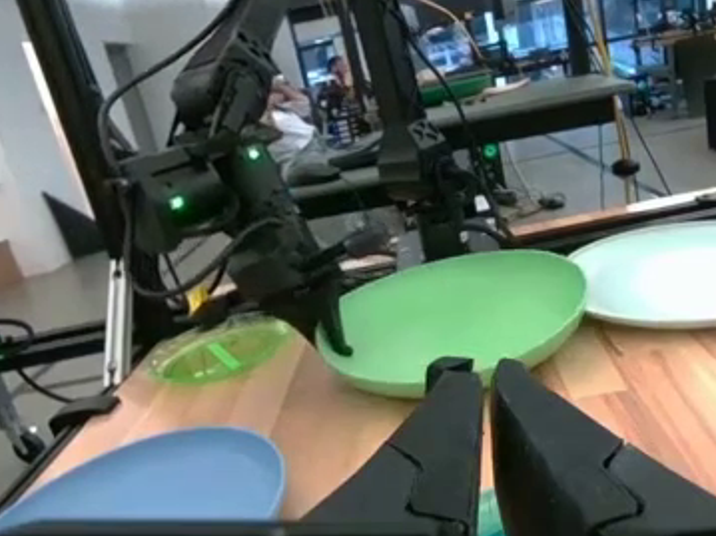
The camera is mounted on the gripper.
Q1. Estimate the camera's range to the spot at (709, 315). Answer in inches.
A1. Its depth is about 19 in.

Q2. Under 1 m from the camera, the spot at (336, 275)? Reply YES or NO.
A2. YES

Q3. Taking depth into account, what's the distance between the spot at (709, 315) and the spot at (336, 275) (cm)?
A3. It's about 31 cm.

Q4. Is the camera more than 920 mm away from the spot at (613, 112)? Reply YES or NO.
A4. YES

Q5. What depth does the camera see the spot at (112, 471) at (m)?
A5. Somewhere near 0.48 m.

